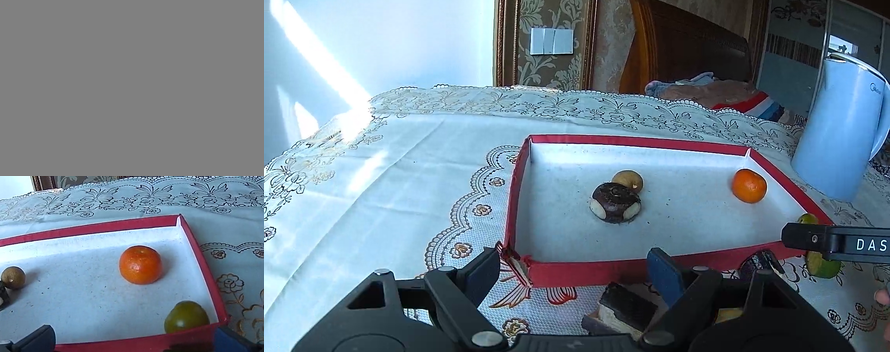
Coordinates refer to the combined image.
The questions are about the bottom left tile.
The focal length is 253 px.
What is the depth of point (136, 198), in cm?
49.6
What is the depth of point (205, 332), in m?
0.165
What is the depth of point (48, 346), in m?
0.114
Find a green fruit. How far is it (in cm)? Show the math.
Pixel: (186, 316)
Edges: (165, 320), (205, 310)
Apparent span = sqrt((205 - 165)^2 + (320 - 310)^2) = 41 px
Physical span ≈ 3.1 cm
Depth = focal length * physical span / apparent span = 253 * 3.1 / 41 = 19.1 cm
